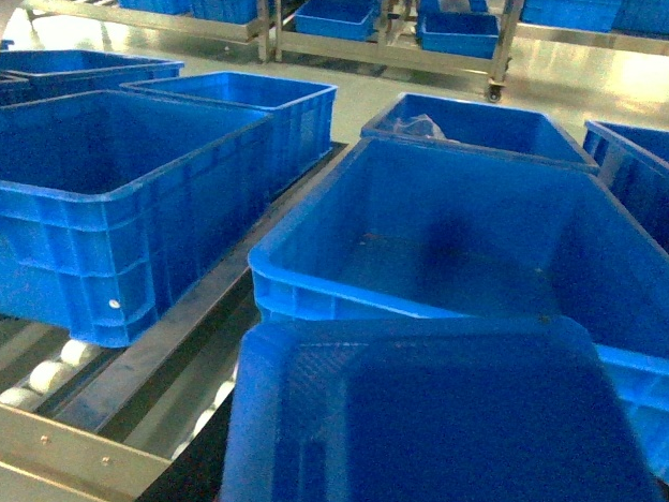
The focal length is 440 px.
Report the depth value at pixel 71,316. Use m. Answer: 0.419 m
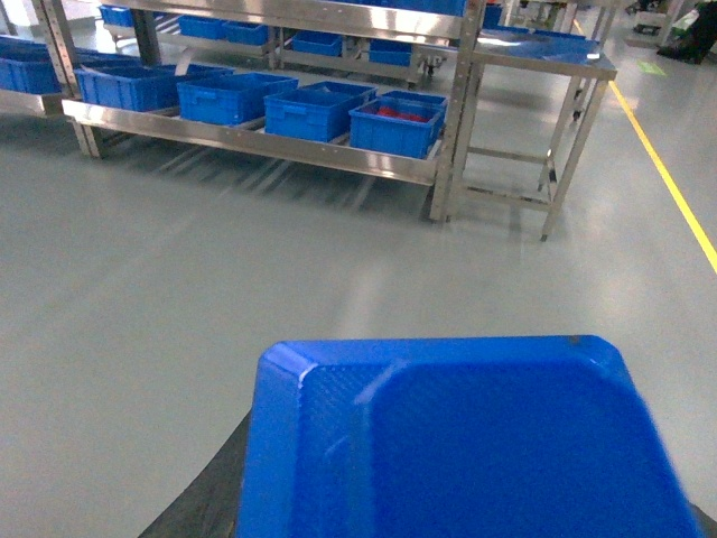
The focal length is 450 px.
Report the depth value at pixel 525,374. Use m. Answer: 0.064 m
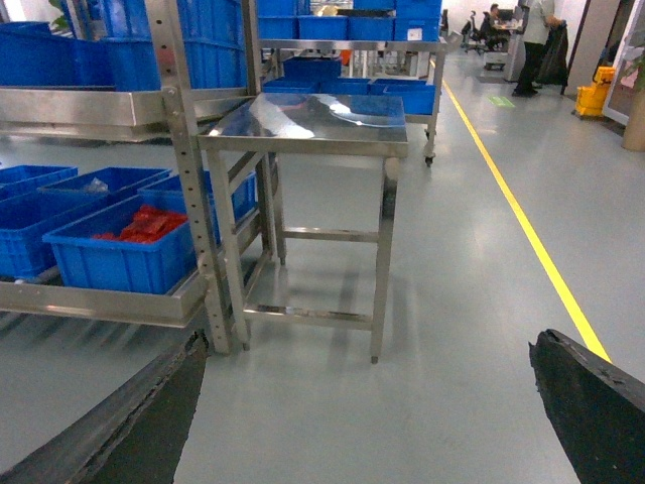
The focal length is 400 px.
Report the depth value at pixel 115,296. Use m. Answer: 1.142 m
